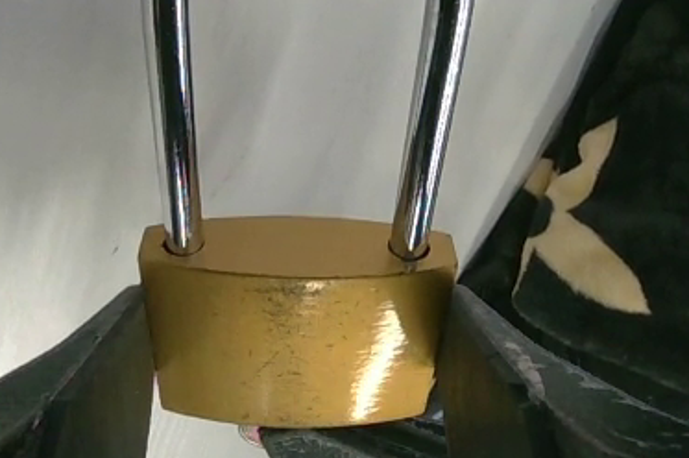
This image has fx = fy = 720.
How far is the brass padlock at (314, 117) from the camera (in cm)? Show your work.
Real span ~ 4.5 cm
Opposite edges: (155, 115), (449, 119)
Span in the image = sqrt((449 - 155)**2 + (119 - 115)**2) = 294 px
Depth = focal length * real span / span in the image = 720 * 4.5 / 294 = 11.0 cm
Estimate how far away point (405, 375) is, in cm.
13.2
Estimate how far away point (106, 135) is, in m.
0.170
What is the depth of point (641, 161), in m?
0.398
